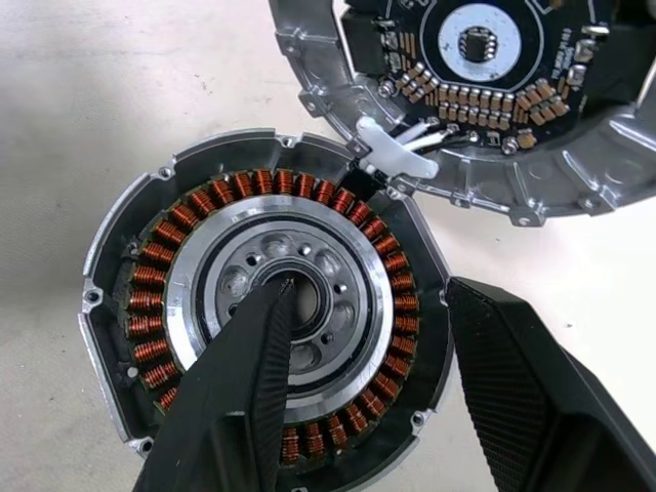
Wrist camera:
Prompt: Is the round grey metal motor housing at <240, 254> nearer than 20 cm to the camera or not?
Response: Yes.

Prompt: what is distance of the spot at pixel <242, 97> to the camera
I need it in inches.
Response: The range from the camera to the spot at pixel <242, 97> is 5.8 in.

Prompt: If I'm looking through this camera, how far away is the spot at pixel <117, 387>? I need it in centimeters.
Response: The camera is separated from the spot at pixel <117, 387> by 8.5 cm.

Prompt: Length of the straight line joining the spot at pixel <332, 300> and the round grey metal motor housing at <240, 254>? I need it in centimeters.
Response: The spot at pixel <332, 300> and the round grey metal motor housing at <240, 254> are 2.7 cm apart.

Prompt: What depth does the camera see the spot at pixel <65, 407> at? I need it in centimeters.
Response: Looking through the camera, the spot at pixel <65, 407> is about 10.3 cm away.

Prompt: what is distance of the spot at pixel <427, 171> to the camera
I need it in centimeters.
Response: The spot at pixel <427, 171> sits 10.8 cm from the camera.

